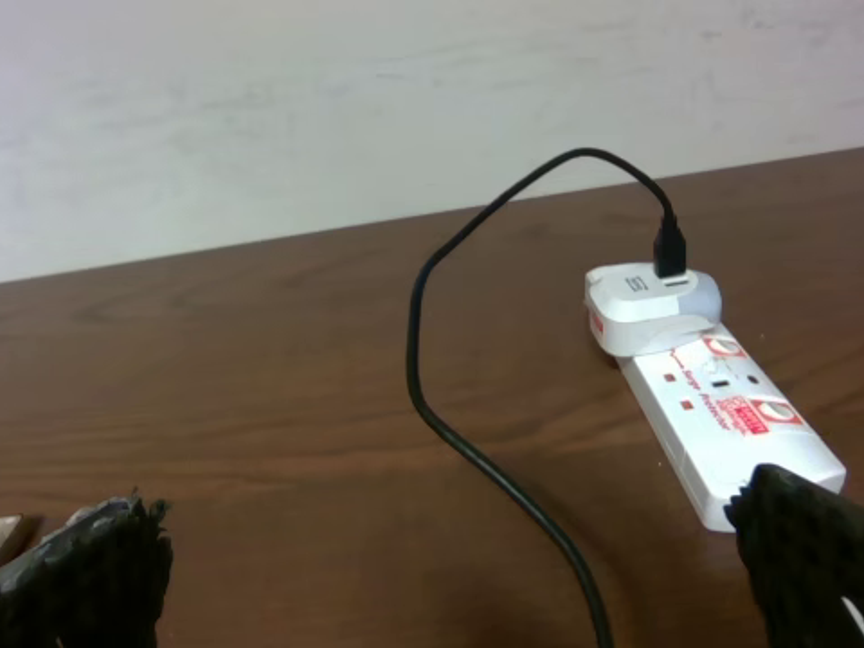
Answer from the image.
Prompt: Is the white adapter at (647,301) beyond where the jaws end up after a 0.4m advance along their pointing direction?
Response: No

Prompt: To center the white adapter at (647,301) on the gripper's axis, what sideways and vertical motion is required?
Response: 118mm to the right, then 51mm down

